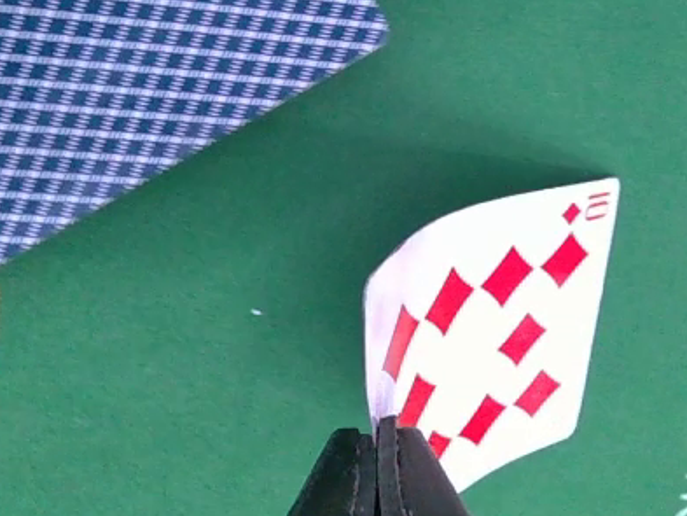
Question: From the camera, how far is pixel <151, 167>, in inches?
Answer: 4.4 inches

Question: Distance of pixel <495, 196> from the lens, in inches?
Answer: 5.2 inches

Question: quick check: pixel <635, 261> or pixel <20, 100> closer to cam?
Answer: pixel <20, 100>

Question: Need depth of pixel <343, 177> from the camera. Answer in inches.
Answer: 4.9 inches

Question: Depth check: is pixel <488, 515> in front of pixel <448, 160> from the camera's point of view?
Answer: no

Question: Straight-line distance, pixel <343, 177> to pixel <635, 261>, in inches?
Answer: 2.7 inches

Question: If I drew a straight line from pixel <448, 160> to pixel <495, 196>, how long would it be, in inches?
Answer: 0.5 inches

